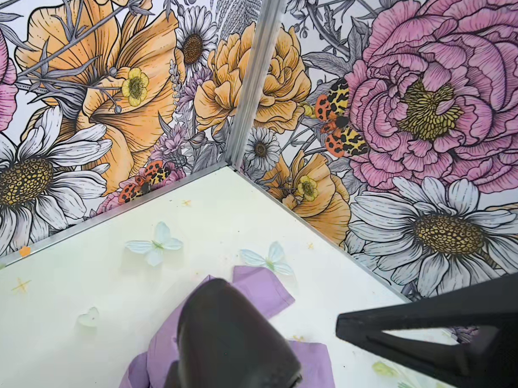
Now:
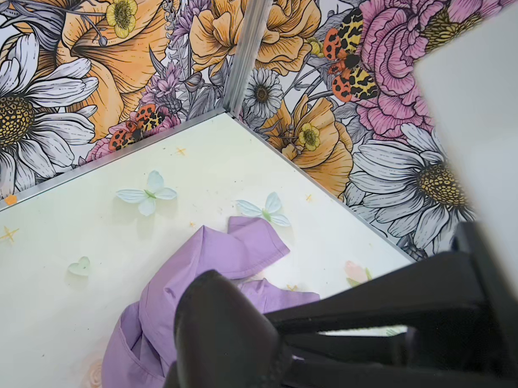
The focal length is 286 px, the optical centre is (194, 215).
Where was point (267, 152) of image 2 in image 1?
[268, 203]
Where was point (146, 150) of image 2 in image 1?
[153, 202]
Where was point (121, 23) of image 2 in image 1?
[134, 94]
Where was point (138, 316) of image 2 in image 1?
[146, 367]
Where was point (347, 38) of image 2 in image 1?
[336, 103]
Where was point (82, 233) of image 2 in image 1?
[92, 284]
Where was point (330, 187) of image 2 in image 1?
[330, 235]
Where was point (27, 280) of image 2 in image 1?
[37, 331]
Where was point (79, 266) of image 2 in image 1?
[89, 317]
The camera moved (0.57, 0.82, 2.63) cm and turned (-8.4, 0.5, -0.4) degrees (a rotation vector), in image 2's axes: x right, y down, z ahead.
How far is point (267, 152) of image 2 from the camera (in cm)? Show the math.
Same point in image 1: (268, 203)
Lens distortion: small
Without the rotation = (268, 203) rotated by (8.4, -0.5, 0.4) degrees = (267, 161)
Parallax in y = 161 − 152 = 9 px, too small to triangulate
Depth by eye ≈ 72.2 cm
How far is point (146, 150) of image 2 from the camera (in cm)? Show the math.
Same point in image 1: (153, 202)
Lens distortion: small
Without the rotation = (153, 202) rotated by (8.4, -0.5, 0.4) degrees = (150, 159)
Parallax in y = 159 − 150 = 9 px, too small to triangulate
Depth by eye ≈ 65.5 cm
